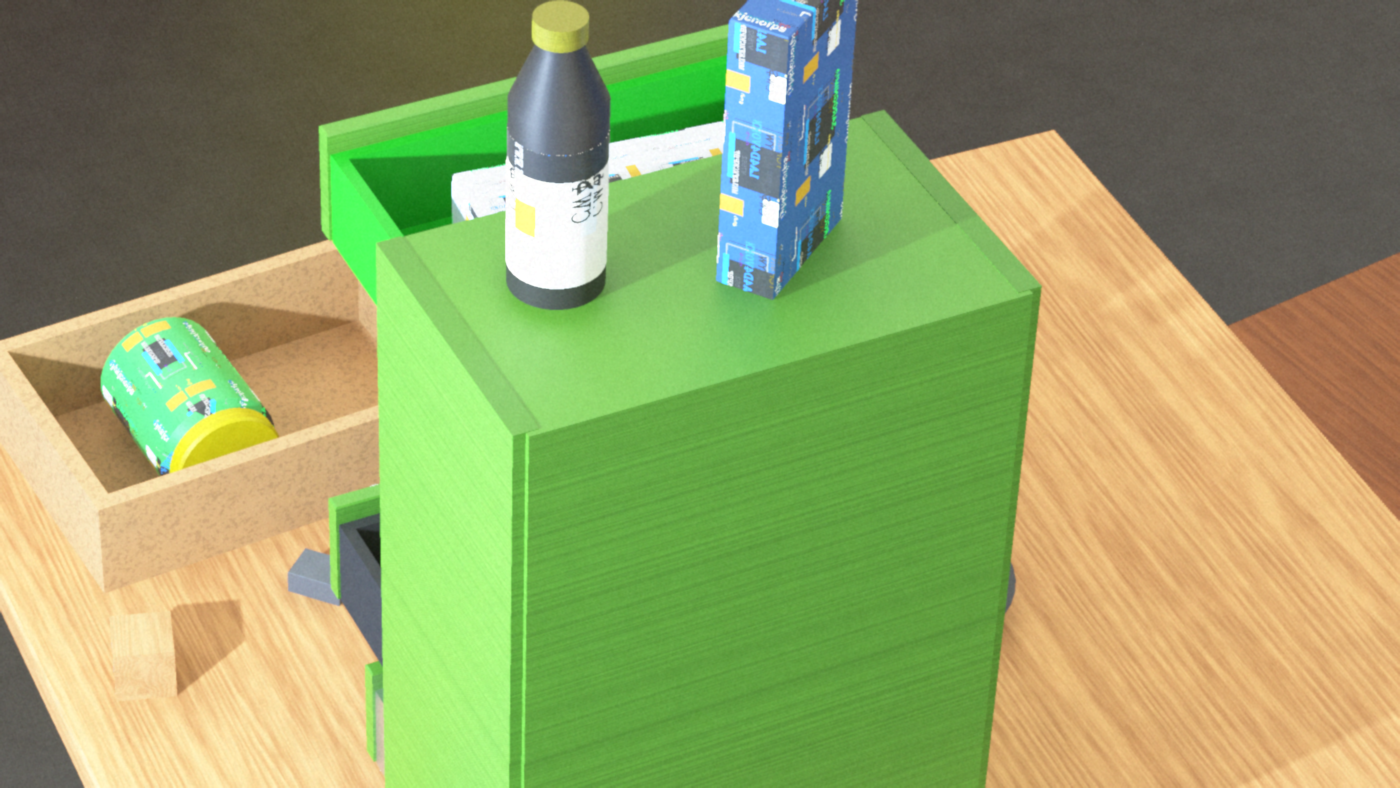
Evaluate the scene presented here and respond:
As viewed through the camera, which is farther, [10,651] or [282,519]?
[10,651]

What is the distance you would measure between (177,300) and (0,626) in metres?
1.109

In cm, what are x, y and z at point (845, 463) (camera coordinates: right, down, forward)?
(8.1, 3.9, 228.5)

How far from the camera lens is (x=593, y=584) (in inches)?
88.59

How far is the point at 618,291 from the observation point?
2261mm

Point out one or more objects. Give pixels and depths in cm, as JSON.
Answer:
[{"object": "cube", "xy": [143, 656], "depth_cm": 268.8}, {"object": "box", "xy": [783, 137], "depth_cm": 219.0}]

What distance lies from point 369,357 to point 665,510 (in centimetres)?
79.3

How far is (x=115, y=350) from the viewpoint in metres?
2.875

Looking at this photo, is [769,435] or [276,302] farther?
[276,302]

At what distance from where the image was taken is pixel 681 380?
2202mm

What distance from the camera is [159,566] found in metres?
2.803

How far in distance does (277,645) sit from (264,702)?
56 millimetres

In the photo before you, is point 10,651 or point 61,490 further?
point 10,651

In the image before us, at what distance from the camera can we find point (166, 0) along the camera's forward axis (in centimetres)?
480.3

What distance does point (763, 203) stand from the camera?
2222 millimetres

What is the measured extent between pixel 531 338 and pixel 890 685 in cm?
34.7

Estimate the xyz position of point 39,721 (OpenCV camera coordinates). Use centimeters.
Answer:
(-62.3, 30.9, 385.3)

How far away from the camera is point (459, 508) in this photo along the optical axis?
7.458 feet
